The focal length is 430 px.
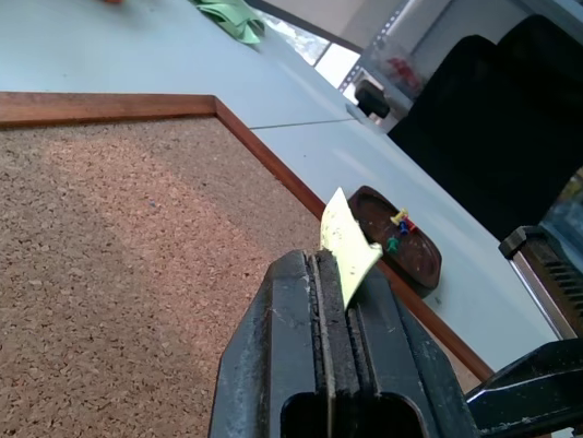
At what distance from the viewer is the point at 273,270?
79 mm

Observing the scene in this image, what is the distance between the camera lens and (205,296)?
164 mm

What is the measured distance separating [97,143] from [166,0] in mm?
339

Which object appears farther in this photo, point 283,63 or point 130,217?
point 283,63

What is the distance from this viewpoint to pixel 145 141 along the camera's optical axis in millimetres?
213

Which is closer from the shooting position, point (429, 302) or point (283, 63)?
point (429, 302)

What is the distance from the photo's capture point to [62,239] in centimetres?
14.1

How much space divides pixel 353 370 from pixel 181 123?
0.22 metres

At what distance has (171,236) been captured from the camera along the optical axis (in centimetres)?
17.7

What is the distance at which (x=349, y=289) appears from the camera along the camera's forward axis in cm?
7.3

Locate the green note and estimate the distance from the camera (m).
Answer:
(351,247), 0.085 m

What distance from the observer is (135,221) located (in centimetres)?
16.9

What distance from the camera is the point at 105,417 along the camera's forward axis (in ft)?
0.36

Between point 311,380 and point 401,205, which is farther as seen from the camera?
point 401,205

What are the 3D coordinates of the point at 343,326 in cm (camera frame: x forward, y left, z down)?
(6.8, -0.8, 1.7)

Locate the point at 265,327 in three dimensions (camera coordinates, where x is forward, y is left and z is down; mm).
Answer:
(67, 4, 17)

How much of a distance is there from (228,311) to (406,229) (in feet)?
0.84

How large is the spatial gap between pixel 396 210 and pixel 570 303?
0.26 metres
